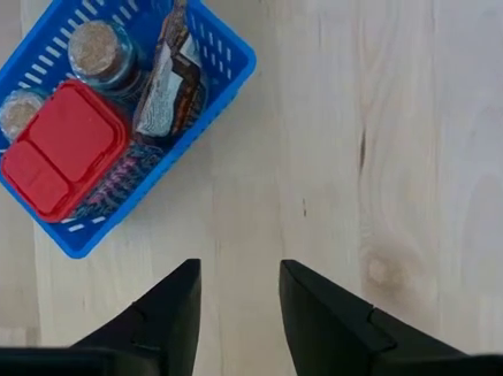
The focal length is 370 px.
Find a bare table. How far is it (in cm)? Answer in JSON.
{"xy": [409, 173], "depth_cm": 23.3}
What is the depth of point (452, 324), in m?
0.232
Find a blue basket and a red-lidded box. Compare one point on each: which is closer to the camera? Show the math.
Blue basket: pixel (213, 63), depth ≈ 23.2 cm
Red-lidded box: pixel (63, 150), depth ≈ 18.3 cm
Depths: 18.3 < 23.2
Closer to the camera: red-lidded box
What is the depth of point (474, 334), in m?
0.229
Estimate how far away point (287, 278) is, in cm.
9.7
